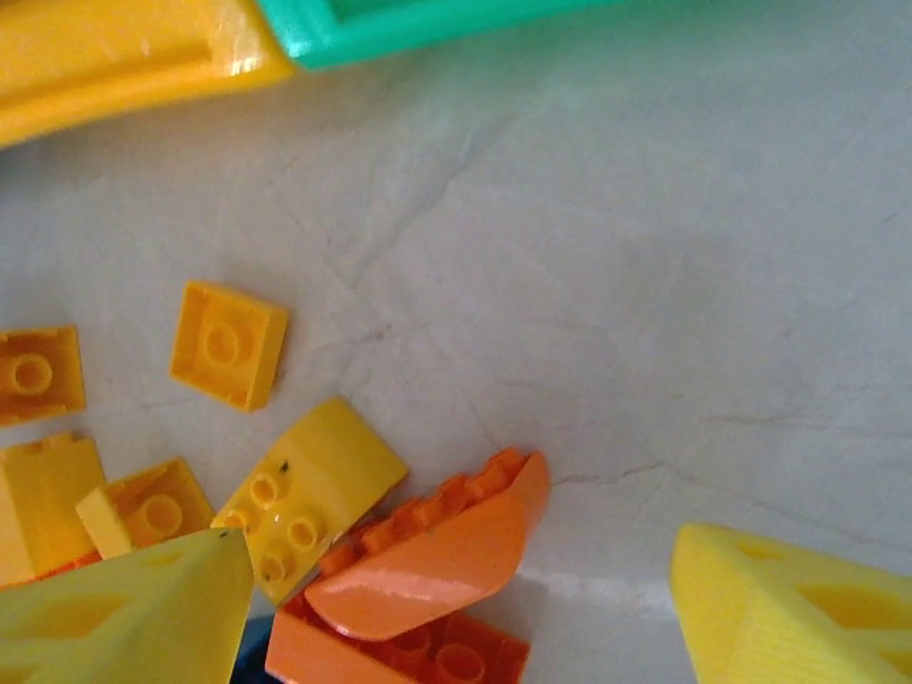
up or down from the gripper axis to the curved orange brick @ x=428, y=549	down
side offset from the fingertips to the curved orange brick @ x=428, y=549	left: 0.6 cm
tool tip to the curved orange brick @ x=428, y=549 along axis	2.6 cm
